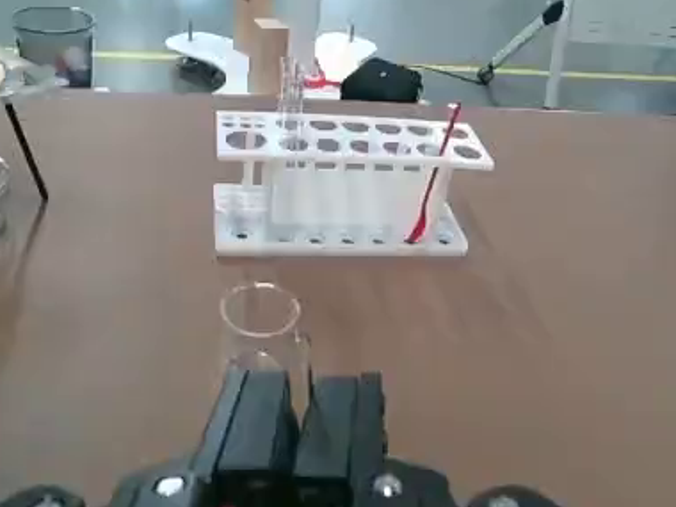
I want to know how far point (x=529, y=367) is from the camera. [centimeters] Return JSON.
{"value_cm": 51.6}

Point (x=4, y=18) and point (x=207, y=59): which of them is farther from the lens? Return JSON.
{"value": "point (x=4, y=18)"}

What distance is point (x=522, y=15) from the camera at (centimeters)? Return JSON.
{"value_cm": 384.8}

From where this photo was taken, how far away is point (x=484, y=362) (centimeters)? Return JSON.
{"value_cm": 51.3}

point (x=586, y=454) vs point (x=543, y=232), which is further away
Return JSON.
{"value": "point (x=543, y=232)"}

